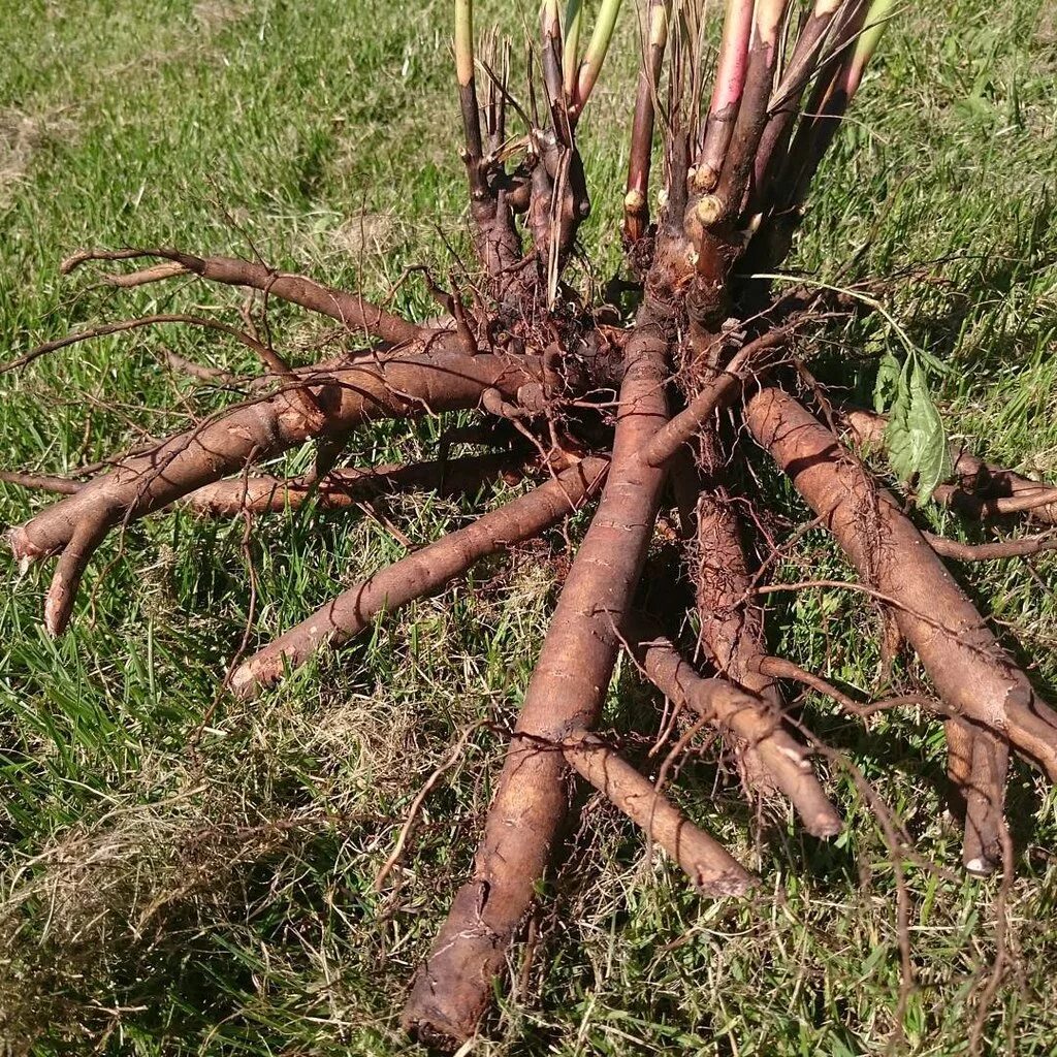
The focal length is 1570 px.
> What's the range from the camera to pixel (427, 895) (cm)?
It's 84.8 centimeters away.
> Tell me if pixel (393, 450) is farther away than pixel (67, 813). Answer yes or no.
Yes
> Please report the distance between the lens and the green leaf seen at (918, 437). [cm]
Depth: 90.2 centimeters.
